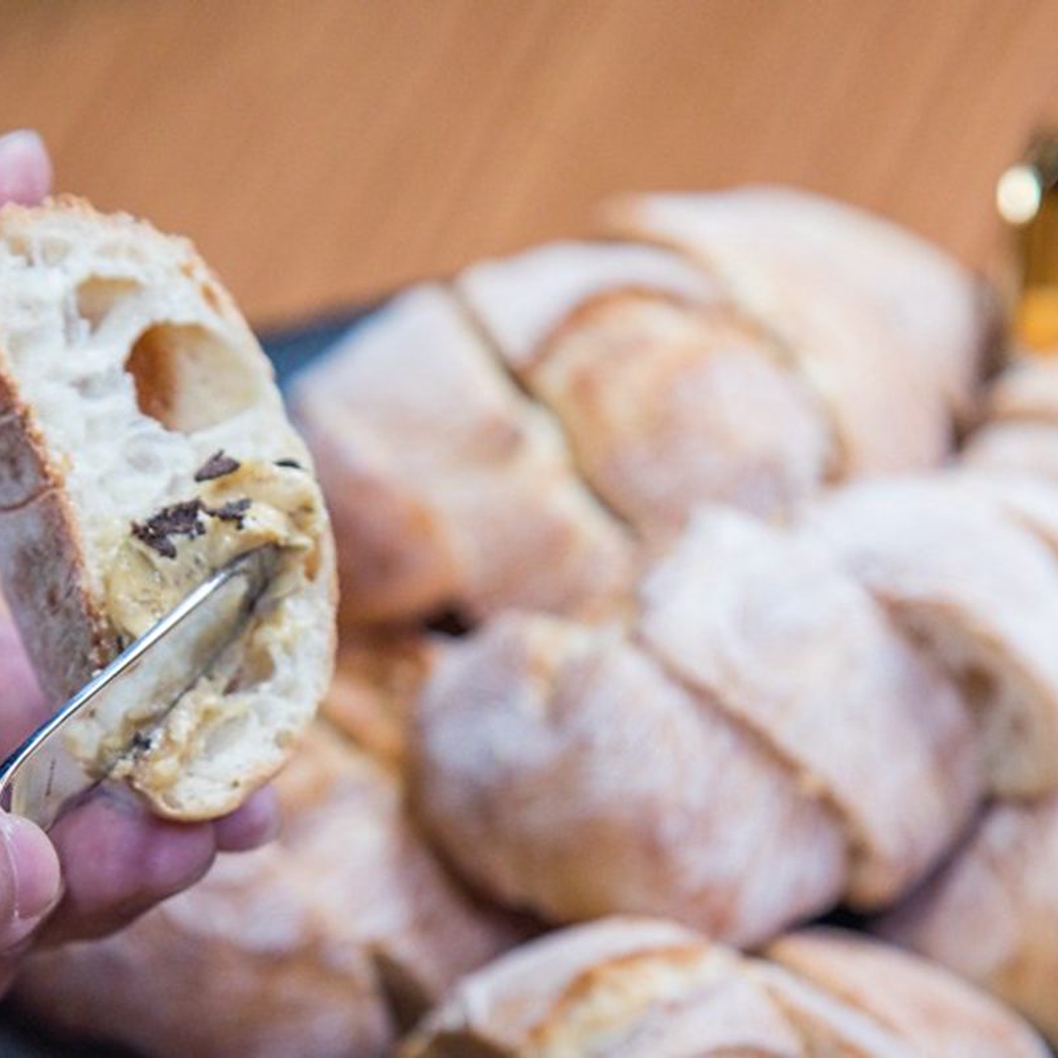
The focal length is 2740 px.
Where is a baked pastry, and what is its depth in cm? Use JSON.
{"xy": [131, 493], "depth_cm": 34.9}
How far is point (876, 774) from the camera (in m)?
0.470
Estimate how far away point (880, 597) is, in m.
0.481
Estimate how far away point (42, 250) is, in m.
0.351
